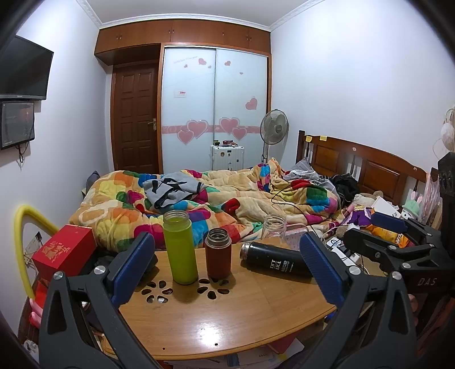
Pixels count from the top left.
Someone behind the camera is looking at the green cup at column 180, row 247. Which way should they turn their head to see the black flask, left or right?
right

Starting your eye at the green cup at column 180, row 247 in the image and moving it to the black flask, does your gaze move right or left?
right

